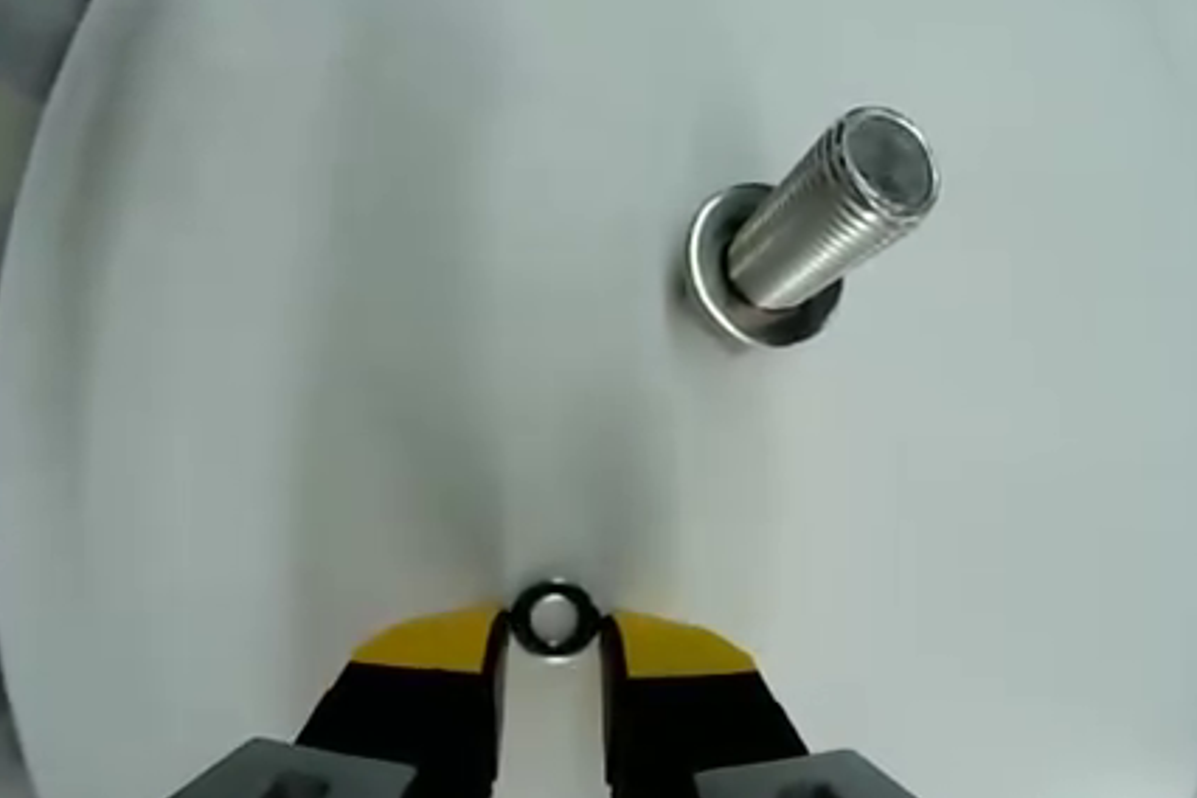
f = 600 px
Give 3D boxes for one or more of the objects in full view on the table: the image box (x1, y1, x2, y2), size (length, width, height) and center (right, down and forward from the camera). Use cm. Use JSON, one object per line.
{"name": "silver metal bolt", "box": [686, 107, 941, 346], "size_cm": [3.3, 2.5, 6.6], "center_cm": [3.4, -2.7, 10.3]}

